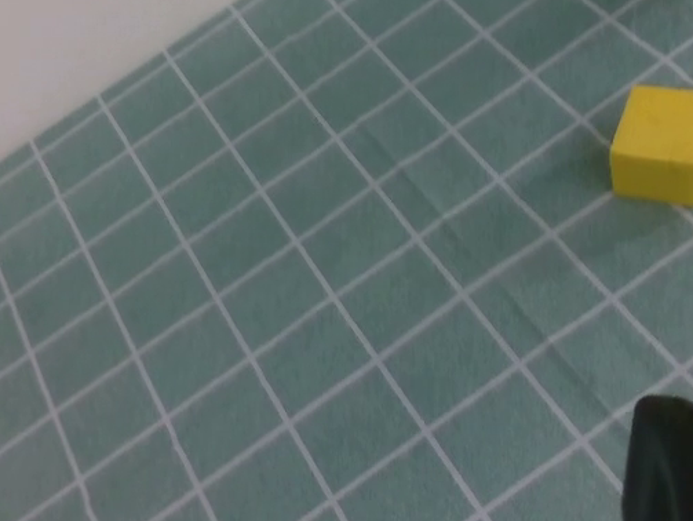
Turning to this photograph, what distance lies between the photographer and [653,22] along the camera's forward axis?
1.378 feet

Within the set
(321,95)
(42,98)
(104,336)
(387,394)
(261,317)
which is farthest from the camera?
(42,98)

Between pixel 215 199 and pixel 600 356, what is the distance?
0.222m

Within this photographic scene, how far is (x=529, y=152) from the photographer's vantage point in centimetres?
40.7

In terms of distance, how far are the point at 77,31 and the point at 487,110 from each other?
0.247 meters

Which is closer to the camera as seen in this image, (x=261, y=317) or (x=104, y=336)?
(x=261, y=317)

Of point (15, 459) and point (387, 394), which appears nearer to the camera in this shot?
point (387, 394)

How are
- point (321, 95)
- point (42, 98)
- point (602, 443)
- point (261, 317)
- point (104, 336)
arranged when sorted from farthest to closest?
point (42, 98), point (321, 95), point (104, 336), point (261, 317), point (602, 443)

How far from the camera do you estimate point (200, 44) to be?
1.723 feet

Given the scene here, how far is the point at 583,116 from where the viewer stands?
40.7cm

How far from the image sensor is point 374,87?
0.462 m

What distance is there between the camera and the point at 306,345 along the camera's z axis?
39.7 cm

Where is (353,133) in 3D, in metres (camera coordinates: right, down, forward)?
(0.004, -0.069, 0.451)

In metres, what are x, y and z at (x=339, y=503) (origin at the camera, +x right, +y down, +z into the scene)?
(-0.003, 0.102, 0.355)

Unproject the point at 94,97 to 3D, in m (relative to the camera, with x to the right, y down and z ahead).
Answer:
(-0.158, -0.103, 0.534)

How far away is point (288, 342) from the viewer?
15.80 inches

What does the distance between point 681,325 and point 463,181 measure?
0.125 metres

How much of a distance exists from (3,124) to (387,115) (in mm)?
240

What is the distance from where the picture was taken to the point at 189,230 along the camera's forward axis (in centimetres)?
45.6

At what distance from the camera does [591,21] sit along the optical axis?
434mm

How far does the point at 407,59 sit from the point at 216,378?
0.663 ft

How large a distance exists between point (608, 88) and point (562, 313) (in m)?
0.124

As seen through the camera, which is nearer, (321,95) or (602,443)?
(602,443)
